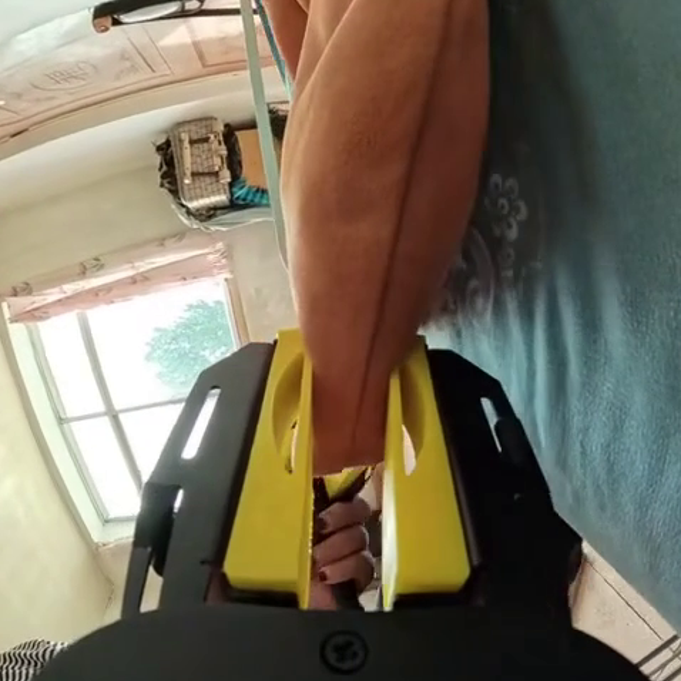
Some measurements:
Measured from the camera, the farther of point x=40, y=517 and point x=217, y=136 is point x=40, y=517.
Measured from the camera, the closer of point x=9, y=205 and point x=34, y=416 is point x=9, y=205.
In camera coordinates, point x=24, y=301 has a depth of 3.51 meters.
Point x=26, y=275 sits 3.47 meters from the camera.
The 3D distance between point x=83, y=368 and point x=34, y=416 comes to 0.87 meters.
